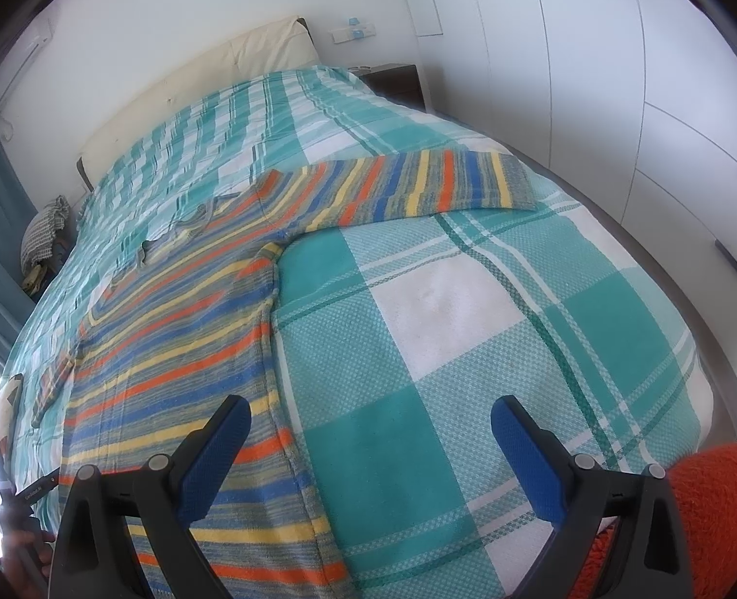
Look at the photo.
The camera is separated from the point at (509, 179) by 10.1 inches.
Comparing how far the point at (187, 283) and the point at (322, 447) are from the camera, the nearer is the point at (322, 447).
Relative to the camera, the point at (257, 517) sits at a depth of 5.1 inches.
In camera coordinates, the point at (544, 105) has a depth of 31.2 inches.
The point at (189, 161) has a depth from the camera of 36.6 inches.
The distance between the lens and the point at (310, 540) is 4.5 inches.
